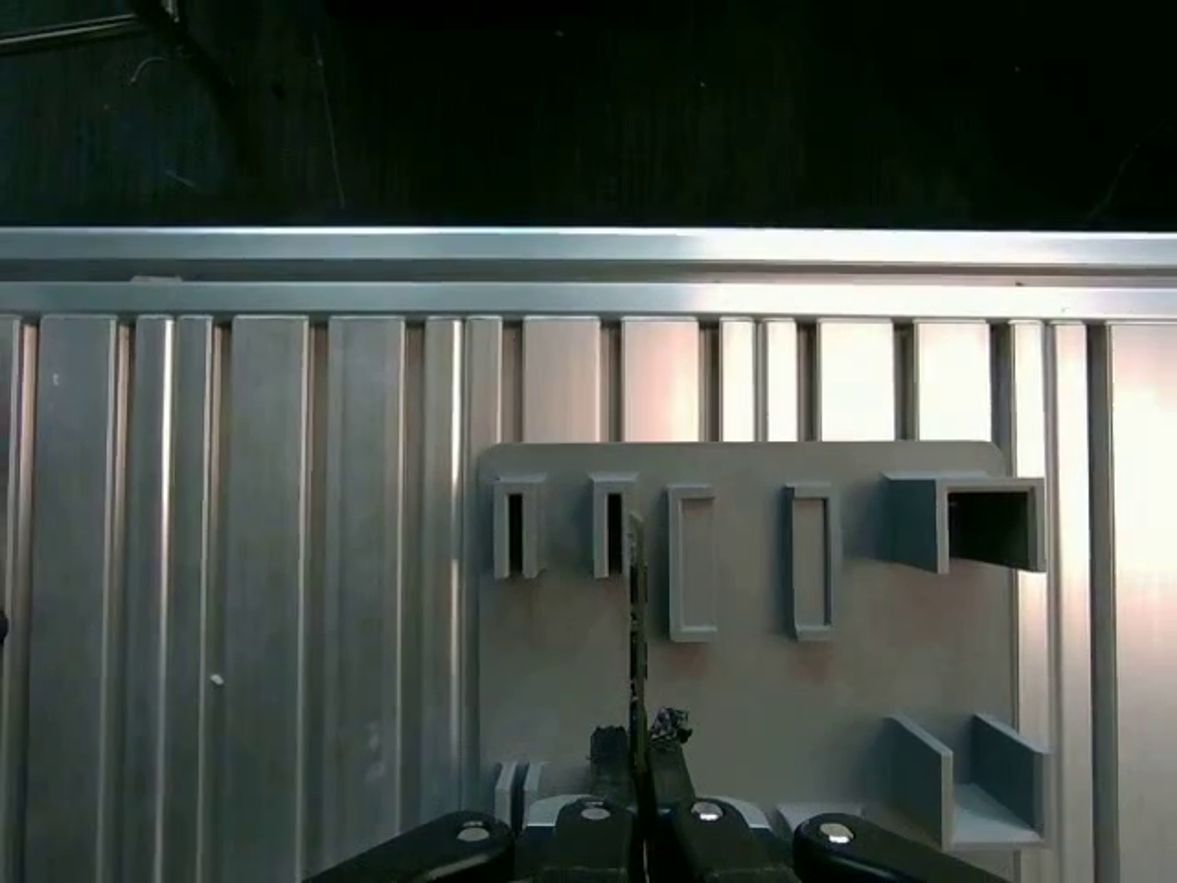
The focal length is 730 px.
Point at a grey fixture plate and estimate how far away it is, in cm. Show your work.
Location: (791, 712)
Endpoints: (479, 626), (1012, 623)
Apparent size = sqrt((1012 - 479)^2 + (626 - 623)^2) = 533 px
True size: about 21.1 cm
Depth = focal length * true size / apparent size = 730 * 21.1 / 533 = 28.9 cm
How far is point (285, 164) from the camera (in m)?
1.095
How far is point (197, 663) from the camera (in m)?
0.291
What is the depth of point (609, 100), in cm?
109.2
